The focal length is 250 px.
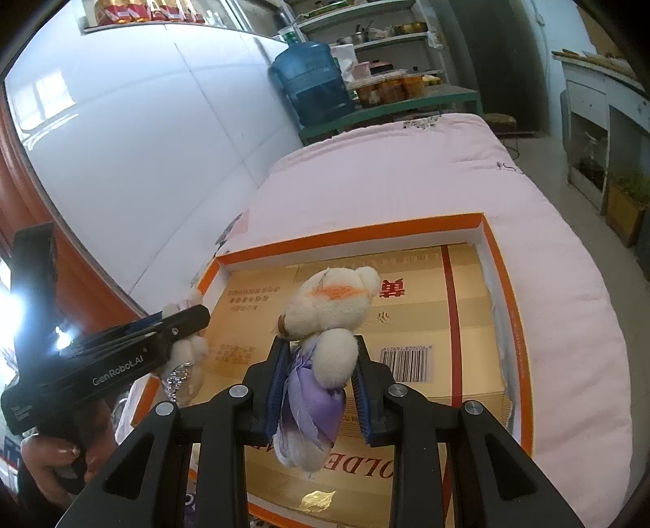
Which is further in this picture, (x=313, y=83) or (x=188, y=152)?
(x=313, y=83)

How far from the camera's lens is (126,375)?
91 mm

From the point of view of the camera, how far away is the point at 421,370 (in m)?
0.141

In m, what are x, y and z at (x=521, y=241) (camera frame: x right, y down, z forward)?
(0.186, -0.034, 0.176)

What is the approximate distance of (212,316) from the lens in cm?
26.9

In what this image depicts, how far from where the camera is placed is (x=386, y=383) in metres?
0.084

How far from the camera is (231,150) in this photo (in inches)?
21.25

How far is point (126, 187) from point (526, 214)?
20.79 inches

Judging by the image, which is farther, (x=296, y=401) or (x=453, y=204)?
(x=453, y=204)

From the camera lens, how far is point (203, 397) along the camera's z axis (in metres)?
0.191

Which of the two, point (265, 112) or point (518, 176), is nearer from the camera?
point (518, 176)

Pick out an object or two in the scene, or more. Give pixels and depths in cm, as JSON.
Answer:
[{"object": "purple dress", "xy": [322, 410], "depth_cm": 8.5}]

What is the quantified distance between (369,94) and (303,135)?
34.3 cm

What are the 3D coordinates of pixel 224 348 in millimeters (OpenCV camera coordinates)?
(-93, 68, 225)

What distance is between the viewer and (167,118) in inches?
13.81

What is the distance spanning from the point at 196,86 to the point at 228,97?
0.422 feet

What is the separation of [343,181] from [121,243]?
35.8 centimetres

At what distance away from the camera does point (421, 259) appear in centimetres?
20.5
